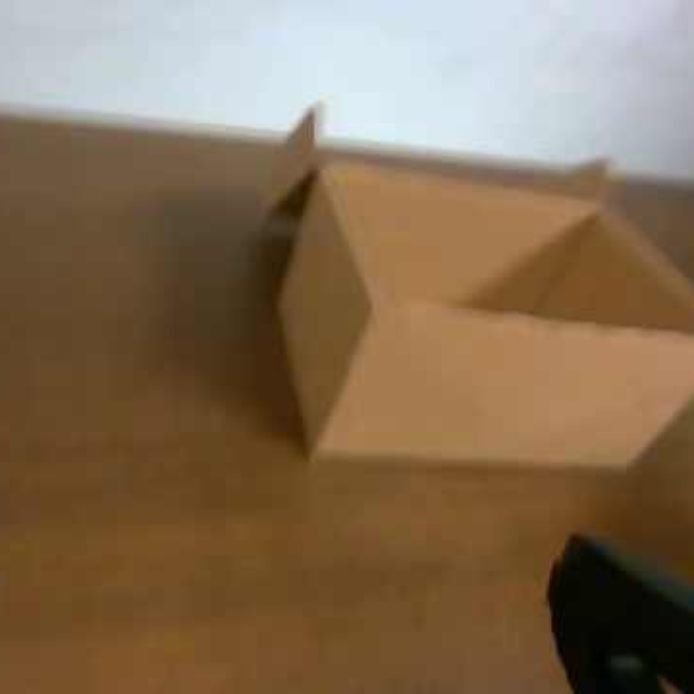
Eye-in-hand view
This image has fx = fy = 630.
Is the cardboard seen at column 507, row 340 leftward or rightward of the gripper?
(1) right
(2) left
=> 1
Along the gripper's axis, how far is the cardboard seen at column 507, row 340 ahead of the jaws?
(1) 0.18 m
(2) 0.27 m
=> 1
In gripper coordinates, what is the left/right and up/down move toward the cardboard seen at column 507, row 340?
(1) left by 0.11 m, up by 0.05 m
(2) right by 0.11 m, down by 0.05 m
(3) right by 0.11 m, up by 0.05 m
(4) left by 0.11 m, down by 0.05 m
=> 2
